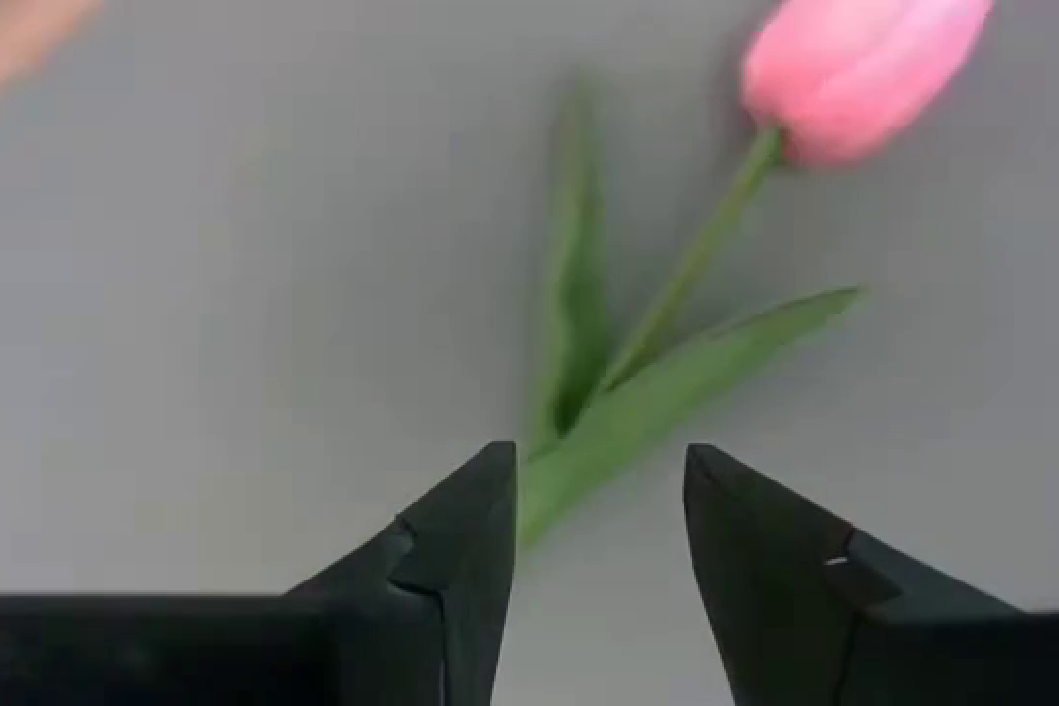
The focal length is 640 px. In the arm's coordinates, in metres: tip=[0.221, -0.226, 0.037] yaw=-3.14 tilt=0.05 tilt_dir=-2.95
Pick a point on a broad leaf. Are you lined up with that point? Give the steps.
Broad leaf: pixel (632, 414)
Spot straight below the gripper: (587, 390)
Offset right in the picture ≈ 0.010 m
Offset up in the picture ≈ -0.005 m
Picture right, in the arm's axes = (cos(yaw), sin(yaw)) = (cos(-3.14), sin(-3.14)) = (-1.000, -0.002)
Picture up, in the arm's axes = (-sin(yaw), cos(yaw)) = (0.002, -1.000)
Move = offset right × picture right + offset up × picture up = 0.010 × (-1.000, -0.002) + (-0.005) × (0.002, -1.000) = (-0.010, 0.005) m
New position = tip + move = (0.221, -0.226) + (-0.010, 0.005) = (0.211, -0.221) m
Distance to move = √((-0.010)² + 0.005²) = 0.011 m
Lined up (within 0.02 m)? 0.011 < 0.02, so yes
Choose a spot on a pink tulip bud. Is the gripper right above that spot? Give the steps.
Pink tulip bud: pixel (850, 61)
Spot straight below the gripper: (587, 390)
Offset right in the picture ≈ 0.042 m
Offset up in the picture ≈ 0.065 m
Picture right, in the arm's axes = (cos(yaw), sin(yaw)) = (cos(-3.14), sin(-3.14)) = (-1.000, -0.002)
Picture up, in the arm's axes = (-sin(yaw), cos(yaw)) = (0.002, -1.000)
Move = offset right × picture right + offset up × picture up = 0.042 × (-1.000, -0.002) + 0.065 × (0.002, -1.000) = (-0.042, -0.065) m
New position = tip + move = (0.221, -0.226) + (-0.042, -0.065) = (0.179, -0.291) m
Distance to move = √((-0.042)² + (-0.065)²) = 0.077 m
Lined up (within 0.02 m)? 0.077 ≥ 0.02, so no
